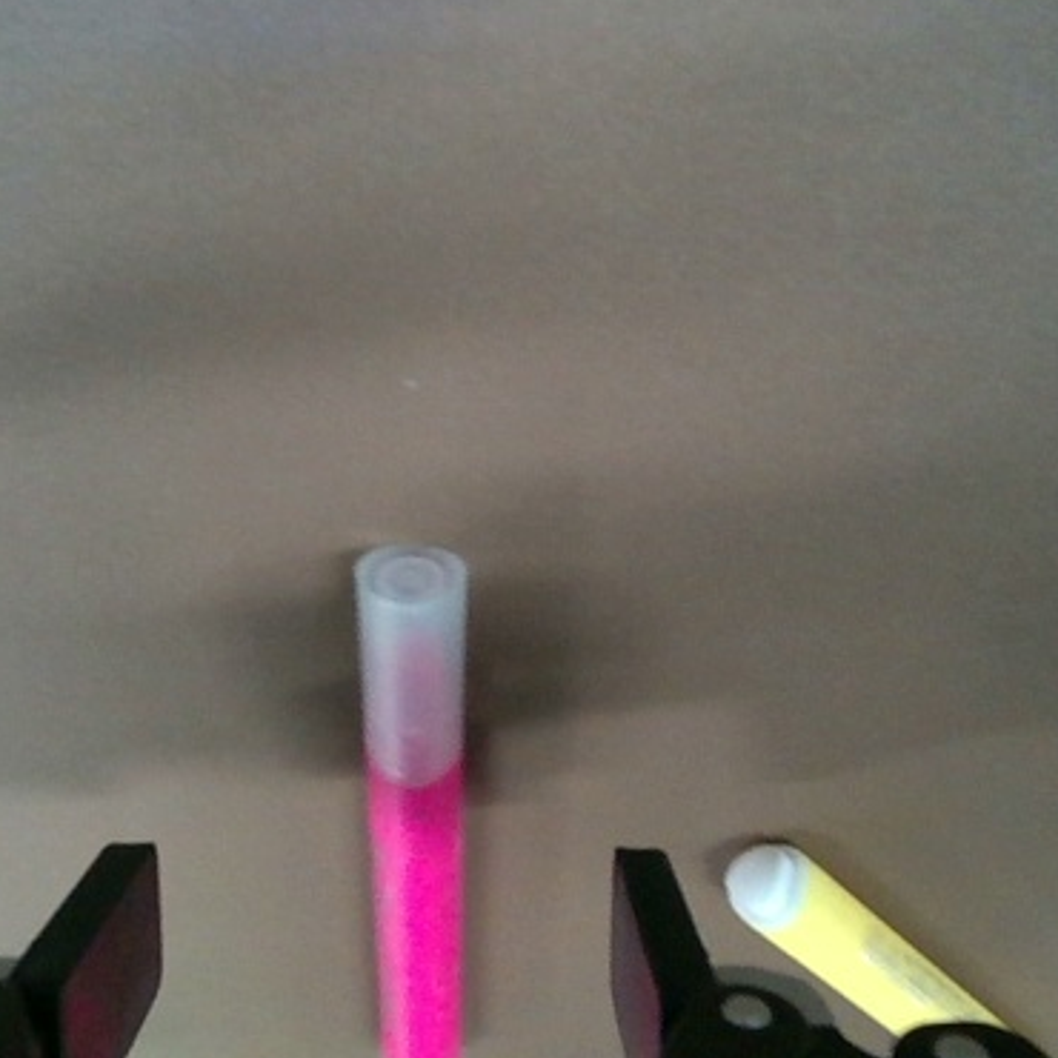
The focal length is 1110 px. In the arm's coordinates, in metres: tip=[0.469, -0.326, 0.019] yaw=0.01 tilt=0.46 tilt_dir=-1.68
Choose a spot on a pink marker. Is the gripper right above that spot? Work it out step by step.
Pink marker: pixel (416, 925)
Going straight down, the gripper lands at: (394, 840)
Error right in the picture ≈ 0.003 m
Error up in the picture ≈ -0.023 m
Picture right, in the arm's axes = (cos(yaw), sin(yaw)) = (cos(0.01), sin(0.01)) = (1.000, 0.010)
Picture up, in the arm's axes = (-sin(yaw), cos(yaw)) = (-0.010, 1.000)
Move = error right · picture right + error up · picture up = 0.003 · (1.000, 0.010) + (-0.023) · (-0.010, 1.000) = (0.003, -0.023) m
Goal = tip + move = (0.469, -0.326) + (0.003, -0.023) = (0.472, -0.349) m
Length of the move = √(0.003² + (-0.023)²) = 0.023 m
Lined up (within 0.02 m)? 0.023 ≥ 0.02, so no
